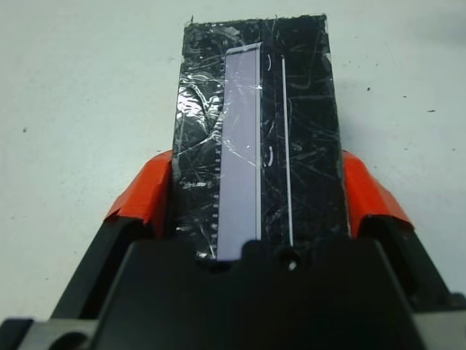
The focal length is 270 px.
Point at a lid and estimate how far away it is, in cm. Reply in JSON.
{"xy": [255, 126], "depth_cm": 11.0}
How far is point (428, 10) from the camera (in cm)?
19.5
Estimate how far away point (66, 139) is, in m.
0.164
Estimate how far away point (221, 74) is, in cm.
11.9
